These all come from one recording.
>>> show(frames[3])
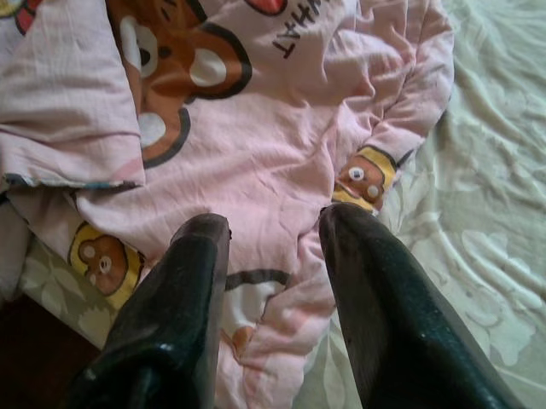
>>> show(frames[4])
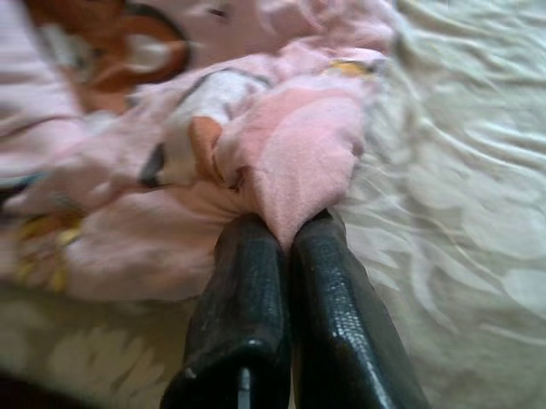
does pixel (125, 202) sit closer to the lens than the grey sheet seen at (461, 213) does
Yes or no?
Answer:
yes
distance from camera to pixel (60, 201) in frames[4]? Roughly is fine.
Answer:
202 mm
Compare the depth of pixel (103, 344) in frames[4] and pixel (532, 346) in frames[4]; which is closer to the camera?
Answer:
pixel (532, 346) in frames[4]
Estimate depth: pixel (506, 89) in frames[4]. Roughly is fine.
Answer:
286 mm
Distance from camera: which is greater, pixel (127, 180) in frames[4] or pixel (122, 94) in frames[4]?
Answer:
pixel (122, 94) in frames[4]
